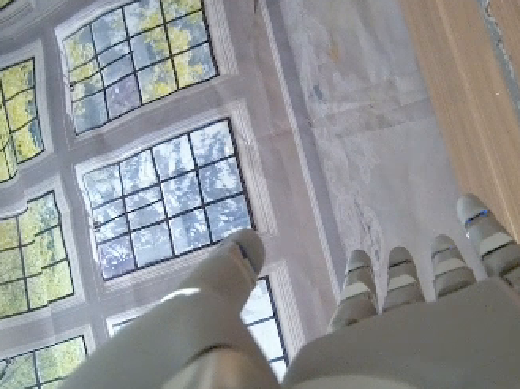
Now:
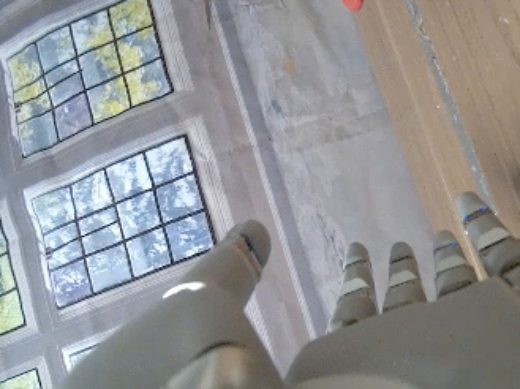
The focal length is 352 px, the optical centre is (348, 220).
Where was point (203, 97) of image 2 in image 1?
[246, 81]
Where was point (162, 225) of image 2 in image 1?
[202, 205]
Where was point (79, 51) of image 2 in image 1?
[131, 33]
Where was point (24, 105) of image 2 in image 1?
[78, 84]
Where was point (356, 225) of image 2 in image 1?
[393, 215]
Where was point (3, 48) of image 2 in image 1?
[60, 29]
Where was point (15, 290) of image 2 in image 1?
[65, 260]
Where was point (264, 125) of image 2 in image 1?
[306, 111]
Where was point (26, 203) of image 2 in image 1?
[77, 178]
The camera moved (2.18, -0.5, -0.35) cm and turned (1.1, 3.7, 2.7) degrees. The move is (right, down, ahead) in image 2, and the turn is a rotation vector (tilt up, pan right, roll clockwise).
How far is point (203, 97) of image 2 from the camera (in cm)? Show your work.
In image 1: (246, 81)
Lens distortion: small, but non-square pixels can throw off triangulation
Depth by eye ≈ 53.4 cm
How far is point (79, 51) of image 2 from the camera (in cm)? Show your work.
In image 1: (131, 33)
Lens distortion: small, but non-square pixels can throw off triangulation
Depth by eye ≈ 55.8 cm
